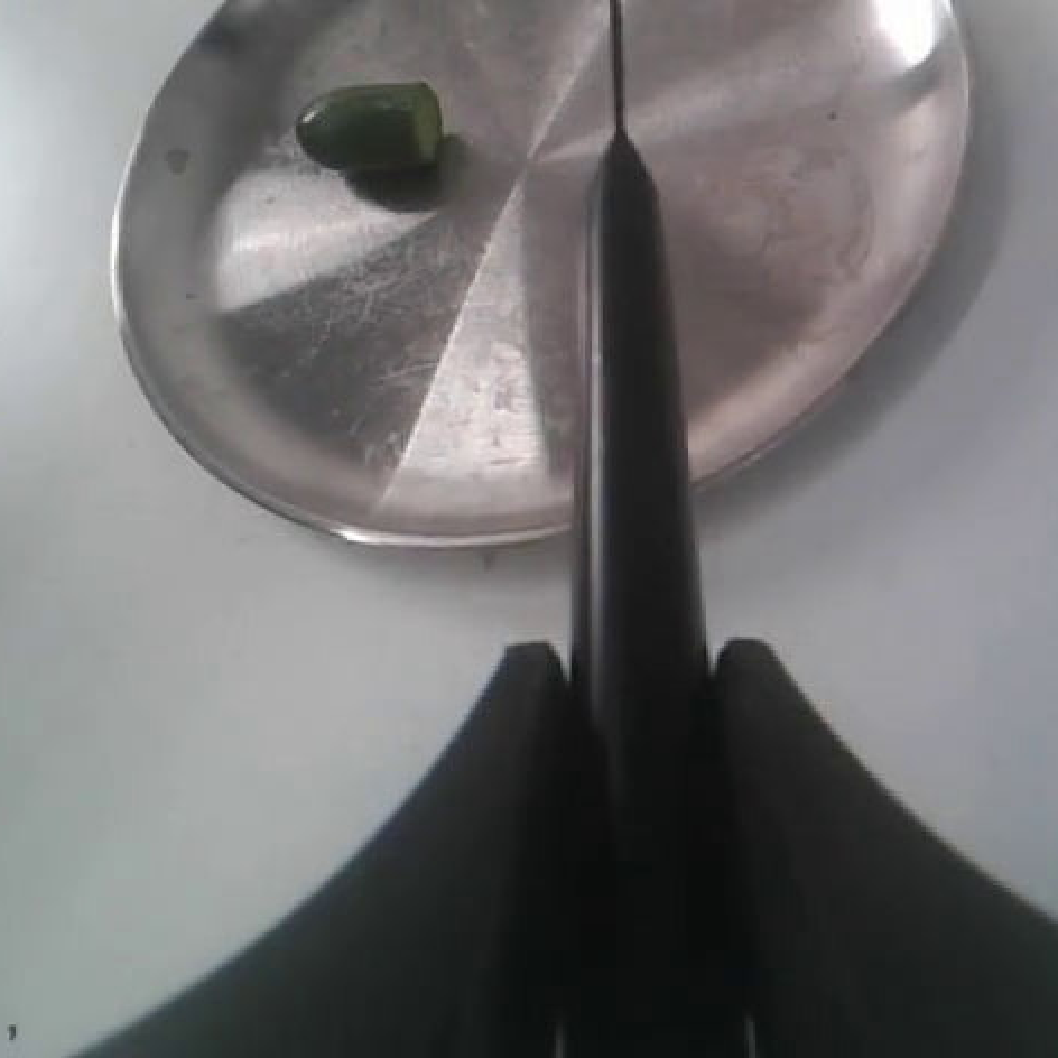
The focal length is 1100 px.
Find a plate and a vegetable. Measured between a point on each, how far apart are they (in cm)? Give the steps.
Plate: at (794, 252), depth ~ 31.2 cm
Vegetable: at (370, 124), depth ~ 34.0 cm
Gap in the image plane ~ 13.3 cm
Depth gap = 34.0 - 31.2 = 2.8 cm
Distance = sqrt(gap in the image plane**2 + depth gap**2) = sqrt(13.3**2 + 2.8**2) = 13.6 cm
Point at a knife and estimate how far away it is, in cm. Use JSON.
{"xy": [635, 431], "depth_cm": 12.8}
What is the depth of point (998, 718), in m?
0.255
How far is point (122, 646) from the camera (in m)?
0.312
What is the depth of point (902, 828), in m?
0.080
